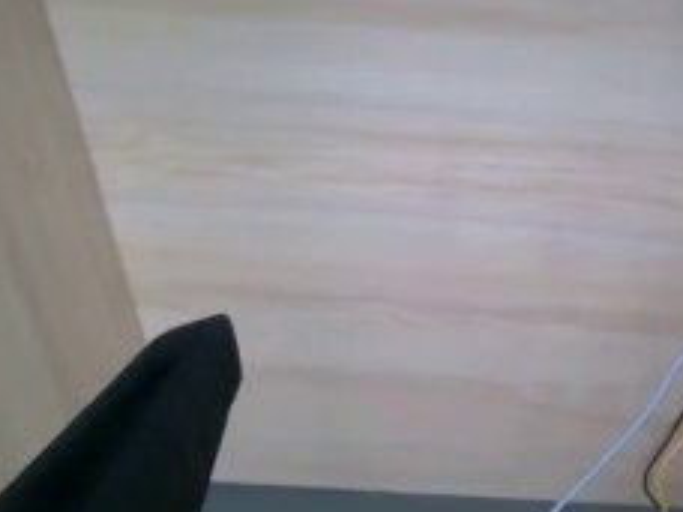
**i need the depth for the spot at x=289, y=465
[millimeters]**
1260

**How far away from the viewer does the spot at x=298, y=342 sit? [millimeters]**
1132

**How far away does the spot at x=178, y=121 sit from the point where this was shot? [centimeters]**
98.8

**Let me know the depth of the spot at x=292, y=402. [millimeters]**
1188

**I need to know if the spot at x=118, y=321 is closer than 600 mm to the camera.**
No.

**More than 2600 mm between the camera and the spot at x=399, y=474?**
No.

